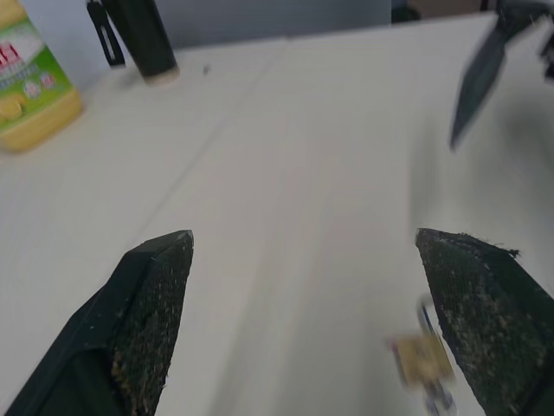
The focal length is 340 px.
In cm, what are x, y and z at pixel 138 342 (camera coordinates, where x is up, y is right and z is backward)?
(-2.5, -2.6, -6.4)

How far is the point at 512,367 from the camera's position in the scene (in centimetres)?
6.3

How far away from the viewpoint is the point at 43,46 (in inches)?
18.61

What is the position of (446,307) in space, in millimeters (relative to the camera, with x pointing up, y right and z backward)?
(-25, 43, -85)

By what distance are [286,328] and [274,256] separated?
54 millimetres

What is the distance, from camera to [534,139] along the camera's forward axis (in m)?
0.256

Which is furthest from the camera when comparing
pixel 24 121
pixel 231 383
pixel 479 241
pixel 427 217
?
pixel 24 121

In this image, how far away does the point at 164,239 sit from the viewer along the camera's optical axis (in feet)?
0.298

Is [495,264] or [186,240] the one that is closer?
[495,264]

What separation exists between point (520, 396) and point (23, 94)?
59.3cm

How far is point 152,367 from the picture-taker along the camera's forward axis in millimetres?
70

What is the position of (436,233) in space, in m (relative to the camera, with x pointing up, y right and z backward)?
(-0.007, 0.045, -0.095)

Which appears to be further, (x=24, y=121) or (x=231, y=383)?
(x=24, y=121)

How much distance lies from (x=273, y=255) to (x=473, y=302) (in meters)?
0.178

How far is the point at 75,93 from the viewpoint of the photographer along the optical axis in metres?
0.530

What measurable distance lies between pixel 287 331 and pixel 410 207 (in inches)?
4.86

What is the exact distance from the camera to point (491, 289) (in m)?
0.068

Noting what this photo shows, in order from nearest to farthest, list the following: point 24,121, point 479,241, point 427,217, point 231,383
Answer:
1. point 479,241
2. point 231,383
3. point 427,217
4. point 24,121

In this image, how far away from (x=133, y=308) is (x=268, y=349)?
0.150 m

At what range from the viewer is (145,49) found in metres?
0.526

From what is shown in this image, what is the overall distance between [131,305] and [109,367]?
1.1cm

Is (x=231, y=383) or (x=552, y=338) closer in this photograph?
(x=552, y=338)

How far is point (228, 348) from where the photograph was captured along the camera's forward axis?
20.3 centimetres
